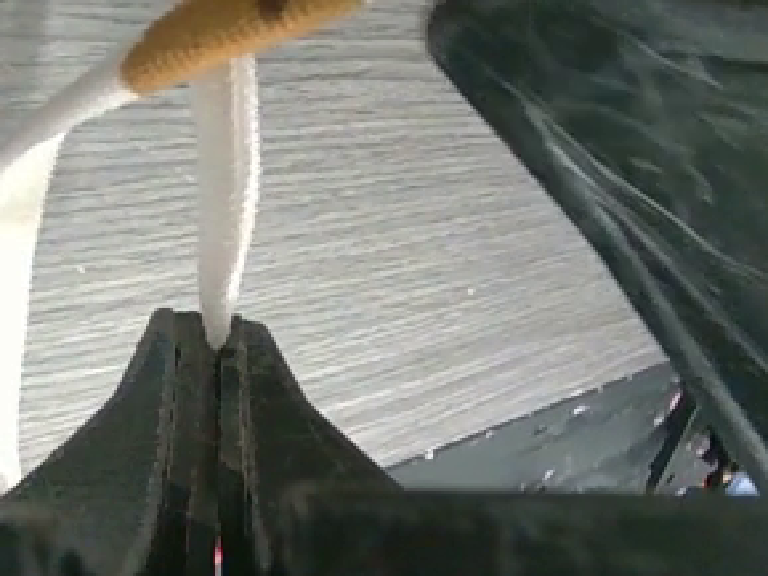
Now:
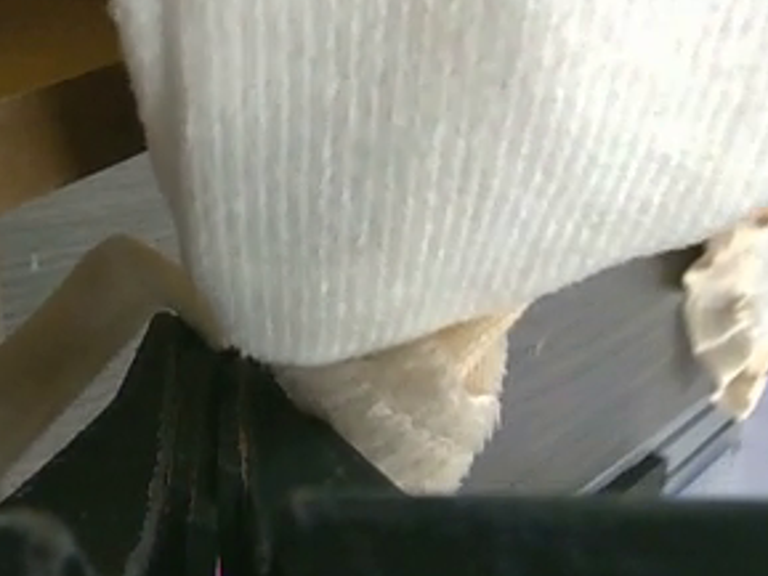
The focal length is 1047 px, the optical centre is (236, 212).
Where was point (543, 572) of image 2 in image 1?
on the gripper
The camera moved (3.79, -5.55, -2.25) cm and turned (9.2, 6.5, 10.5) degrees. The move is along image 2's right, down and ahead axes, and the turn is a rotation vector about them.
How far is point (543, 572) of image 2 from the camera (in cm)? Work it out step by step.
Same point in image 1: it moves with the camera, so can't triangulate
Depth by eye ≈ 3.3 cm
